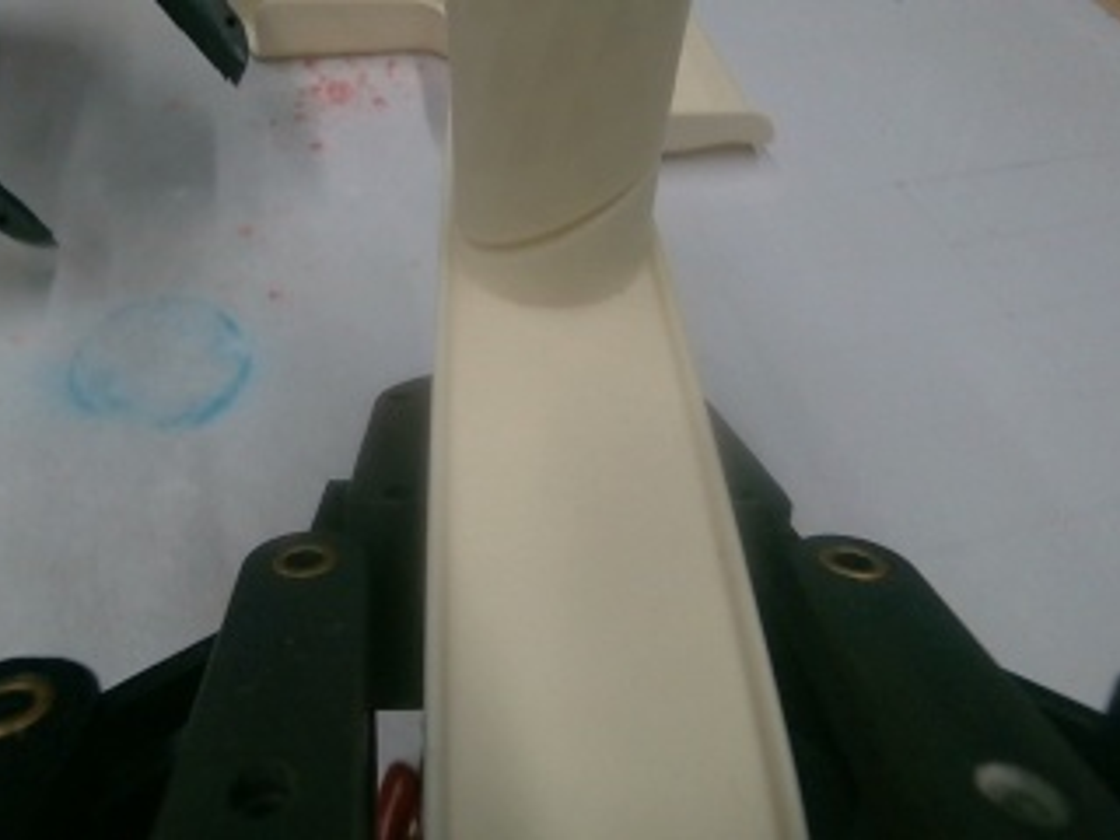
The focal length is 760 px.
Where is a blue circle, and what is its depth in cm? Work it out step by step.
Location: (159, 369)
Endpoints: (71, 364), (250, 364)
Size in the image = 250 - 71 = 179 px
Real size ≈ 4.7 cm
Depth = focal length · real size / size in the image = 760 · 4.7 / 179 = 20.0 cm
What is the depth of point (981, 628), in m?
0.17
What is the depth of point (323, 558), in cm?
7.5
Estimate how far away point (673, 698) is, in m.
0.07
